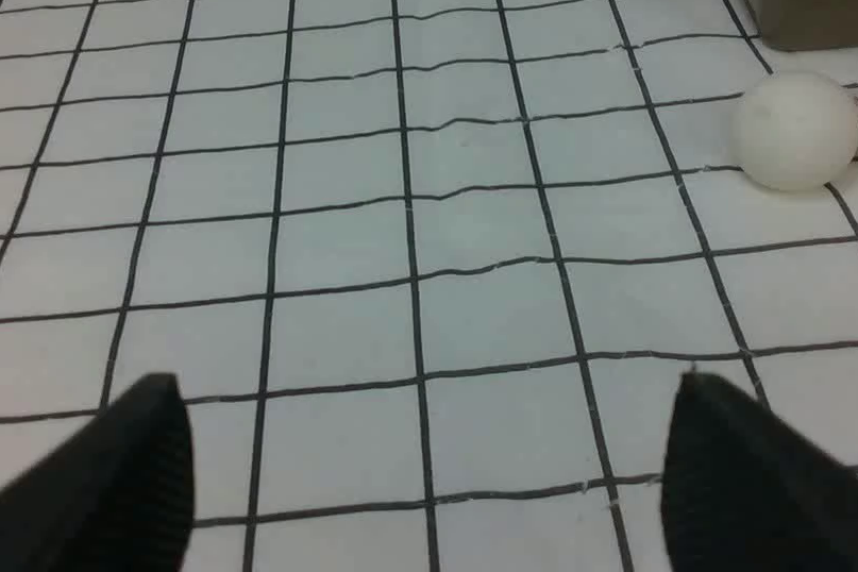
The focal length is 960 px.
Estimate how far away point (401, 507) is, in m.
0.252
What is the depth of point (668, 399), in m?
0.270
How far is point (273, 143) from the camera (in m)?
0.369
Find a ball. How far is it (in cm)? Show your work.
Location: (794, 134)
Edge pixels: (796, 72), (796, 189)
Size in the image = 189 − 72 = 117 px
Physical size ≈ 3.8 cm
Depth = focal length × physical size ÷ size in the image = 960 × 3.8 ÷ 117 = 31.2 cm
